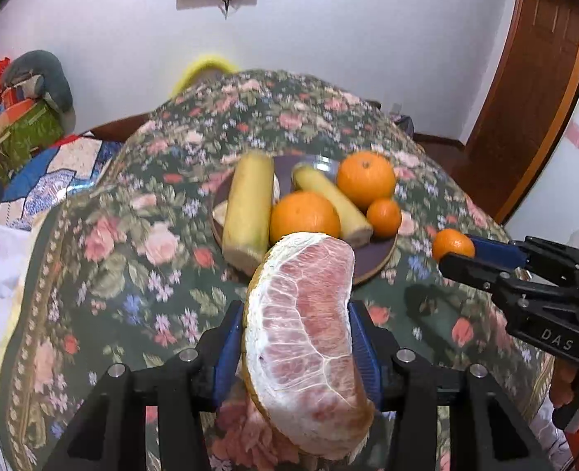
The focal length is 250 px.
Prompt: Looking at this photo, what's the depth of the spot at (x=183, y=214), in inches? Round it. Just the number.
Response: 10

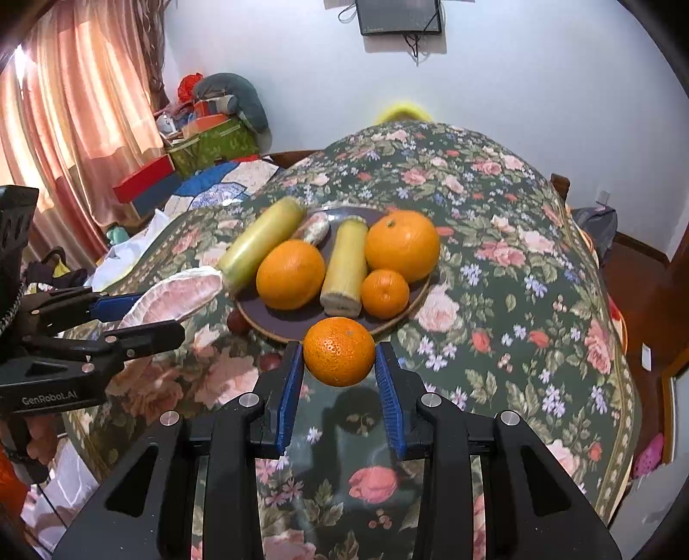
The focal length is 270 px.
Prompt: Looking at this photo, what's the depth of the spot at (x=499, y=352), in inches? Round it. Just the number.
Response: 7

